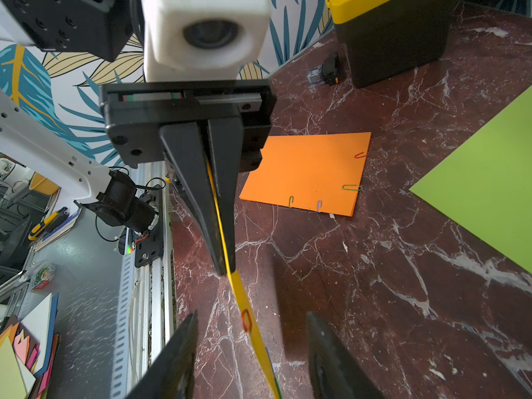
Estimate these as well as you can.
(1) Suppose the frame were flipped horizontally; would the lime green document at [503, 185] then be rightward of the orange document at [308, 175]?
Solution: No
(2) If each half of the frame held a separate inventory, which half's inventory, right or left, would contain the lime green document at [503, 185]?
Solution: Right
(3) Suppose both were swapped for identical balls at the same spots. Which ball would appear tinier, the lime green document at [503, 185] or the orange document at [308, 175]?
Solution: The orange document
